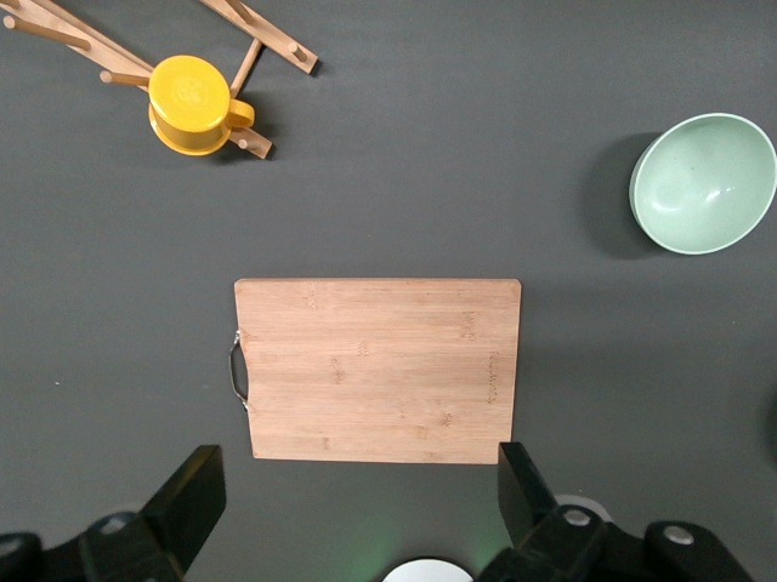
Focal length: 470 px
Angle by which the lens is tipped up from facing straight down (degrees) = 15 degrees
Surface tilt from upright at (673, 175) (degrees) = 87 degrees
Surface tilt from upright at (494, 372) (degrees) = 89 degrees
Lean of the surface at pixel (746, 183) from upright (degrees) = 30 degrees
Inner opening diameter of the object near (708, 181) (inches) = 4.9 in
